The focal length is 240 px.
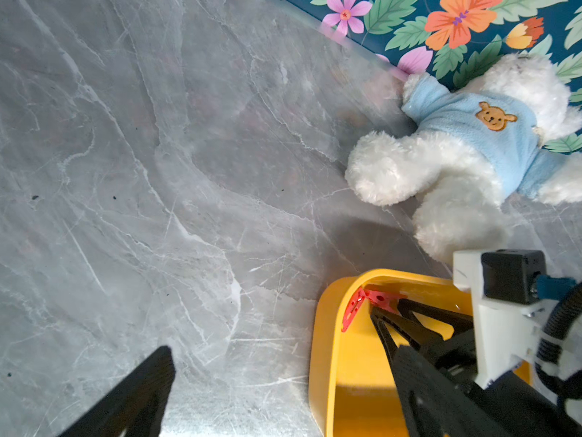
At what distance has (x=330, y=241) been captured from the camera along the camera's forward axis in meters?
0.278

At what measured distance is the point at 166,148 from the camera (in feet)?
0.771

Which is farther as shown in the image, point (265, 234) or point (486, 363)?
point (265, 234)

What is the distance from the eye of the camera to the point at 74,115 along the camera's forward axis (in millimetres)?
214

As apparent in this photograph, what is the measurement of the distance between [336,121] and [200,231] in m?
0.204

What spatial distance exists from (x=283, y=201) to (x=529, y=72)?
305mm

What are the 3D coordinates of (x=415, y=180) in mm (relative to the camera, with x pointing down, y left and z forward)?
(-35, -124, 243)

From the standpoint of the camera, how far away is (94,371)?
19.3 centimetres

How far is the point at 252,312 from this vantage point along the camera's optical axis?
239mm

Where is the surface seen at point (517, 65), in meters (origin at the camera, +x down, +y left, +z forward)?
(-0.162, -0.256, 0.277)

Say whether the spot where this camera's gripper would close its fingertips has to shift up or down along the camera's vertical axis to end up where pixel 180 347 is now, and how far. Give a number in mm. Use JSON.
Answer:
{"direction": "down", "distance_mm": 56}

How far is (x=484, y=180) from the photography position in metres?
0.259

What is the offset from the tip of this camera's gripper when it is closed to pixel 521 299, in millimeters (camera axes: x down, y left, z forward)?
(-5, -138, 51)

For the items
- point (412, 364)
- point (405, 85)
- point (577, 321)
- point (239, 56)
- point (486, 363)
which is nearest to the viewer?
point (412, 364)

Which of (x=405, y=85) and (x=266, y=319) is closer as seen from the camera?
(x=266, y=319)

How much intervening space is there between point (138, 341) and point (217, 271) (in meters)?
0.082

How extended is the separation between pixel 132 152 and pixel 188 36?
13.3 cm

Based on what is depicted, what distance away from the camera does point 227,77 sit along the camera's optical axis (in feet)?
0.874

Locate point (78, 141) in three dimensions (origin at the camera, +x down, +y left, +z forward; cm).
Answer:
(-6.3, 18.6, 21.2)

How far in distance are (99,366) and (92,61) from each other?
251mm

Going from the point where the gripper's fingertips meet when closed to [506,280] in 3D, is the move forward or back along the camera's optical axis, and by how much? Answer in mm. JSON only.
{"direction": "forward", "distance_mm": 57}

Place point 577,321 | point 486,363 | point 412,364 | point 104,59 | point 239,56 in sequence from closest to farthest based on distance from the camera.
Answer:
point 412,364 < point 577,321 < point 486,363 < point 104,59 < point 239,56

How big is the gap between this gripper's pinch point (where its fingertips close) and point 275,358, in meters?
0.166

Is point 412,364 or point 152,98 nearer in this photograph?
point 412,364

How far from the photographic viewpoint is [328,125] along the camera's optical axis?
0.301 meters

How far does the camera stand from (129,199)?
21.8 cm

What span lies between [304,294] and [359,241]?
0.090 m
